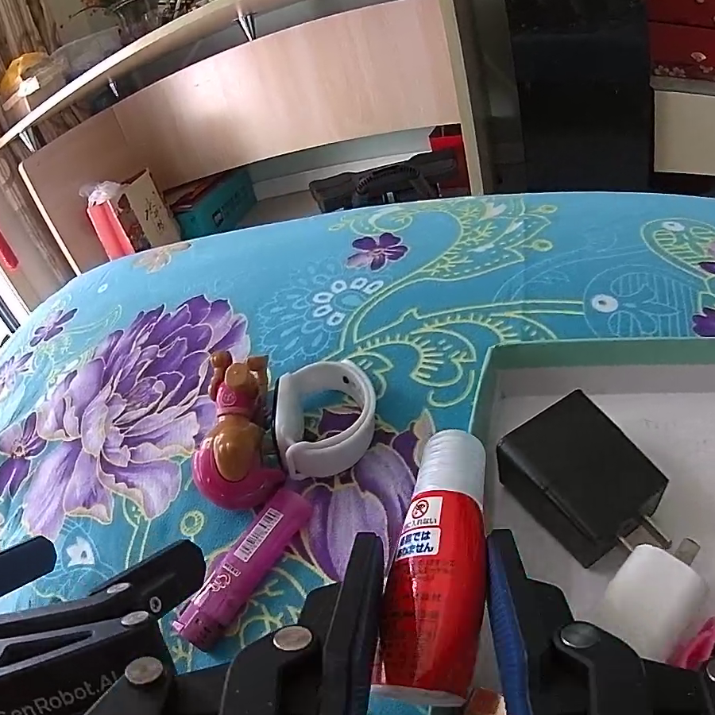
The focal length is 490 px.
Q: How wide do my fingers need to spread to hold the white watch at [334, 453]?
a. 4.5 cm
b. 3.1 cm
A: a. 4.5 cm
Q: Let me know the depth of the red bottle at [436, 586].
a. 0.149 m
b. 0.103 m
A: b. 0.103 m
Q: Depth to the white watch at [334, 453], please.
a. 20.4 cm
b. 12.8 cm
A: a. 20.4 cm
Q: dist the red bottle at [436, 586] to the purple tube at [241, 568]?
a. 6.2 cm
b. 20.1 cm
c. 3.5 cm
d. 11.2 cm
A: d. 11.2 cm
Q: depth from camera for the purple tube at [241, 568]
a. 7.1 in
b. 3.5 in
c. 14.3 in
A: a. 7.1 in
